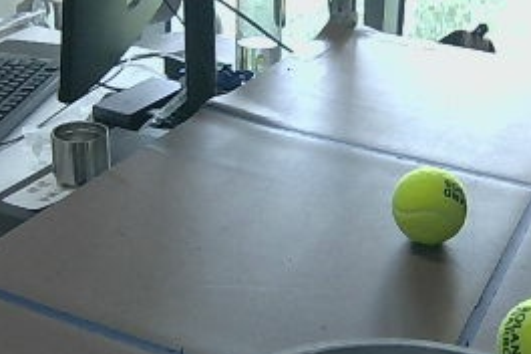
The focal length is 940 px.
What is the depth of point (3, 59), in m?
1.438
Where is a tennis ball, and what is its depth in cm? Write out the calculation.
Location: (429, 200)
Edge pixels: (429, 167), (429, 244)
Span in pixels = 244 - 167 = 77 px
Actual span ≈ 6.6 cm
Distance from the camera = focal length × actual span / span in pixels = 940 × 6.6 / 77 = 80.6 cm
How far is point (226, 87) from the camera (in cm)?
135.0
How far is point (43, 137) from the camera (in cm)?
119.1
